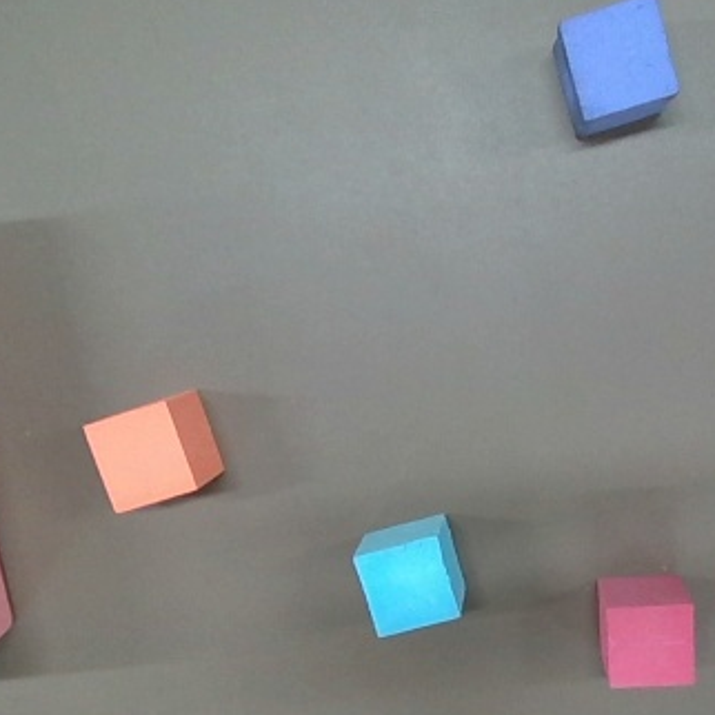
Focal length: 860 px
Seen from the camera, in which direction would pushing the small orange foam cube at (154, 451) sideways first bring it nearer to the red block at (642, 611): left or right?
right
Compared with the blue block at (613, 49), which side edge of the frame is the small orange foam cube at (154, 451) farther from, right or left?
right
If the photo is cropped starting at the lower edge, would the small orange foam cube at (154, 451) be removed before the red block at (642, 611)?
no
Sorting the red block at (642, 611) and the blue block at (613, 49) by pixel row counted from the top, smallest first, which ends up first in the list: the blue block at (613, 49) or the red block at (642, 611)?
the blue block
